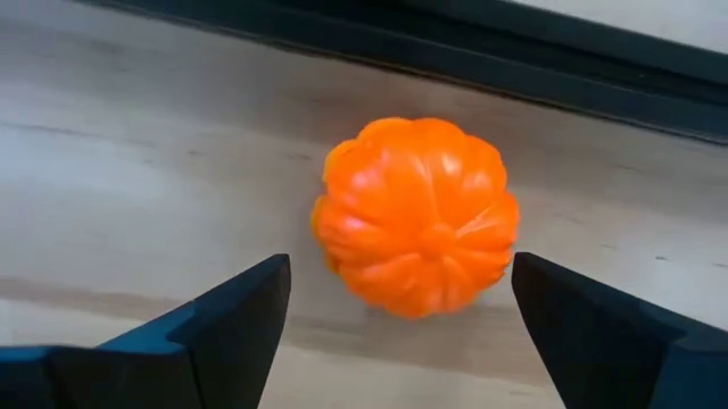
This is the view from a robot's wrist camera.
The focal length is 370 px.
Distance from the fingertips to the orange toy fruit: 30 mm.
